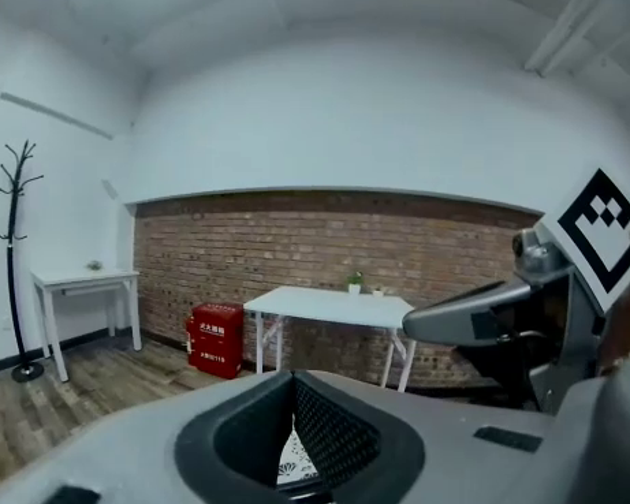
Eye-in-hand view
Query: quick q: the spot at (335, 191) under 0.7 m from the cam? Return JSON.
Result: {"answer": false}
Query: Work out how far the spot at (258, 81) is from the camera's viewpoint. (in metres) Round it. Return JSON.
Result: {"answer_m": 1.4}
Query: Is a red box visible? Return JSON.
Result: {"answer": true}
